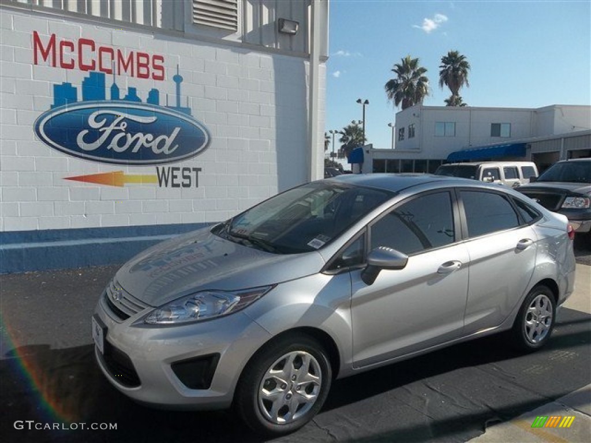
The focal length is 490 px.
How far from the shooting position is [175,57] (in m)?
7.43

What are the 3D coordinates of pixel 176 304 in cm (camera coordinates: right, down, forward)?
(-69, 48, 283)

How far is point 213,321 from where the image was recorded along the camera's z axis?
2740 mm

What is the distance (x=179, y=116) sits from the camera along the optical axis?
24.7 ft

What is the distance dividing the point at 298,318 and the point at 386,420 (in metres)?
0.99

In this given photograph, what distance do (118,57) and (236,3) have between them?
84.4 inches

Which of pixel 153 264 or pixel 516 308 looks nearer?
pixel 153 264

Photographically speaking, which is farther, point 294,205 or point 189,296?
point 294,205

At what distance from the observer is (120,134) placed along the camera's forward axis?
710 cm

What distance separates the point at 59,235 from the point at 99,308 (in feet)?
12.9

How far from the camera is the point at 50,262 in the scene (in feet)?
21.7

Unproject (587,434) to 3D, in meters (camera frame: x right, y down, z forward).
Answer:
(1.86, 1.36, 3.11)

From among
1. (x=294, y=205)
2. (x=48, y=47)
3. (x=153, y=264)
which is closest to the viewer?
(x=153, y=264)

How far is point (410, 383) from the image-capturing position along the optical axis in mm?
3721

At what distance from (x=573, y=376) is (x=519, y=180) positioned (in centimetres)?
1116

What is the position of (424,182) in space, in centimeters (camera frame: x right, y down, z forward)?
(103, -31, 389)

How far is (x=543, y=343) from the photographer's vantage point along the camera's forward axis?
4.45 metres

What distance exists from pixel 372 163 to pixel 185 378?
34.0 meters

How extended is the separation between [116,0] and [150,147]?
2.09m

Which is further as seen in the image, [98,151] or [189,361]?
[98,151]

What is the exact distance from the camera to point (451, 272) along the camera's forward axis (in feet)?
11.8

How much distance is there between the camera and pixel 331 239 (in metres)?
3.26

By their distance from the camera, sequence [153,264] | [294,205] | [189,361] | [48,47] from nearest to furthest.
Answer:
[189,361] < [153,264] < [294,205] < [48,47]
